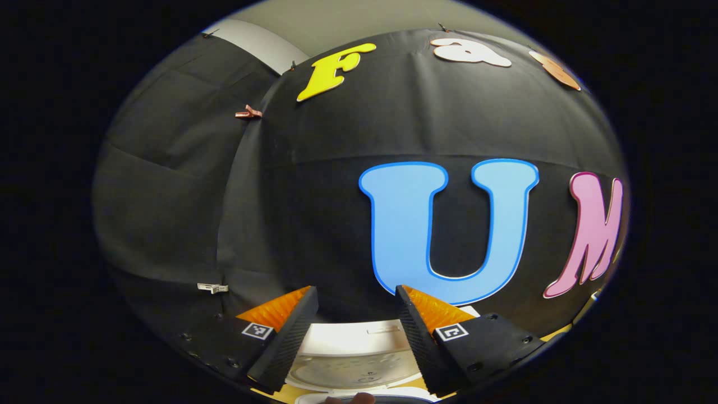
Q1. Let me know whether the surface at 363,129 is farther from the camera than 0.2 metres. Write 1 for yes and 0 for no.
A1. 1

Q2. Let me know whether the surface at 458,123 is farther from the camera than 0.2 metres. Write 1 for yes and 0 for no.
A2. 1

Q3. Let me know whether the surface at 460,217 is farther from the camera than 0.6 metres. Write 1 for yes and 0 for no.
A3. 0

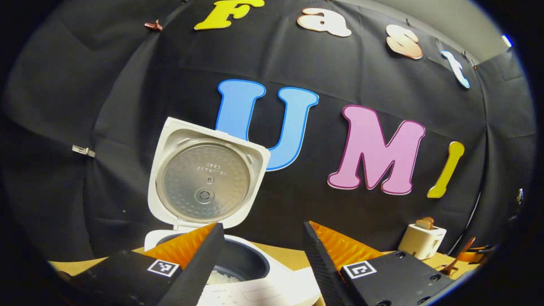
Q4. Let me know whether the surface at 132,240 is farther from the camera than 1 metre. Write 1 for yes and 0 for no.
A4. 0

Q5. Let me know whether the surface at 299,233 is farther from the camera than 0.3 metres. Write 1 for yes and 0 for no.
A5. 1

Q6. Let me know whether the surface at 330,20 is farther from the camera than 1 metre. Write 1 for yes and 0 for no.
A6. 0

